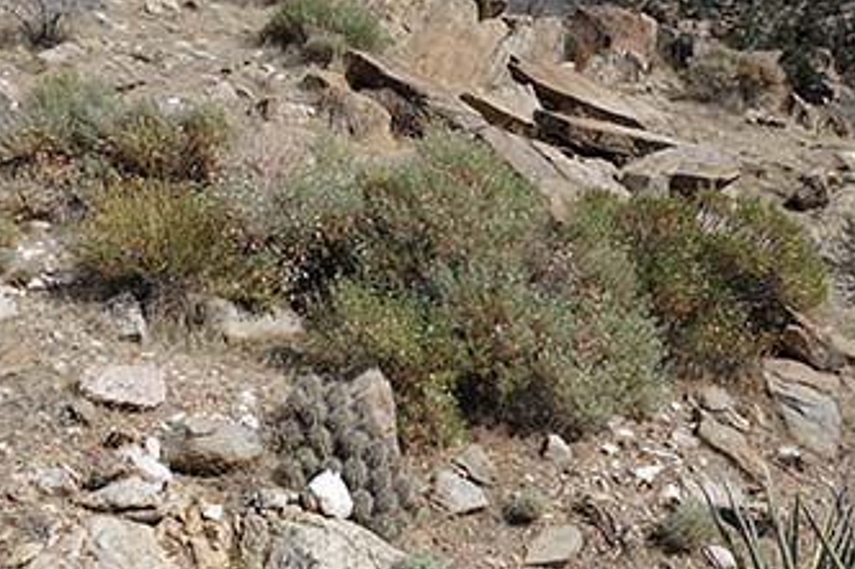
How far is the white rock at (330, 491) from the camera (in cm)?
336.1
